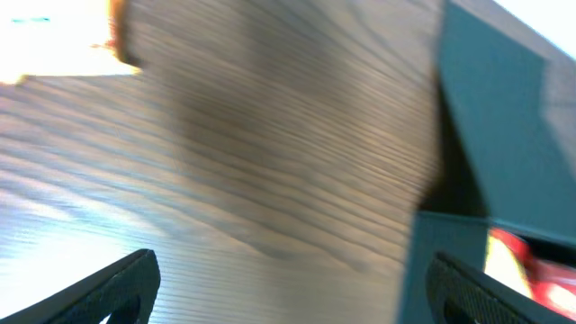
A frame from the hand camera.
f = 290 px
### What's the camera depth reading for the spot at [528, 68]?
38.4cm

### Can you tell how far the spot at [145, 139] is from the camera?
20.8cm

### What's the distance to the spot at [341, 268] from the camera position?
26.6cm

